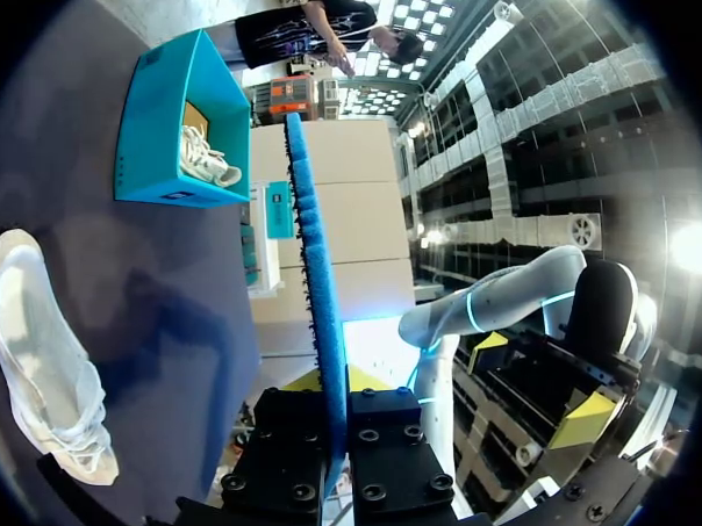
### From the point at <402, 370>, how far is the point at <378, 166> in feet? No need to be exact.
6ft

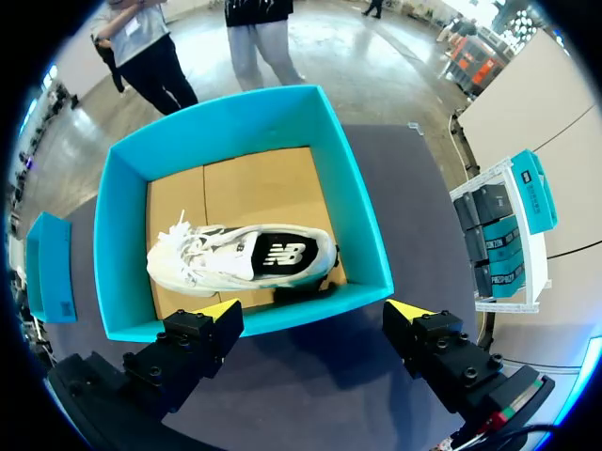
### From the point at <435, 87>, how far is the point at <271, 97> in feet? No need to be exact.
10ft

